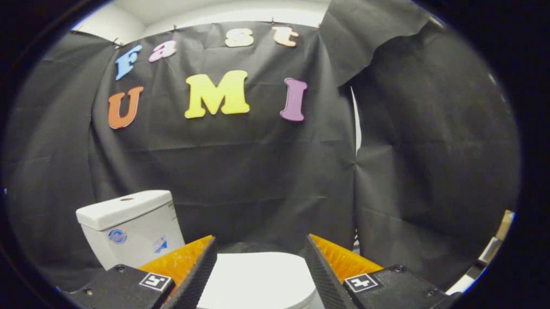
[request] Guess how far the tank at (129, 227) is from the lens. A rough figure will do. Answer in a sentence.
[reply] The depth is 281 mm.
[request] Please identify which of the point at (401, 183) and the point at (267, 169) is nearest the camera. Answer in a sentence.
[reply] The point at (401, 183) is nearer.
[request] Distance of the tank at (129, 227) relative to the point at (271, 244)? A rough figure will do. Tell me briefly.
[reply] roughly 1028 mm
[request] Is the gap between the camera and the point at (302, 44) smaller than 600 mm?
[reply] No.
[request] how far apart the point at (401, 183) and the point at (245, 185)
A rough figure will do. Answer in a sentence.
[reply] I get 888 mm.
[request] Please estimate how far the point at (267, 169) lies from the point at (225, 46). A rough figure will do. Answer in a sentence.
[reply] My estimate is 1078 mm.
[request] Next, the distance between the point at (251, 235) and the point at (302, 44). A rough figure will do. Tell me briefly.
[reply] Close to 1669 mm.
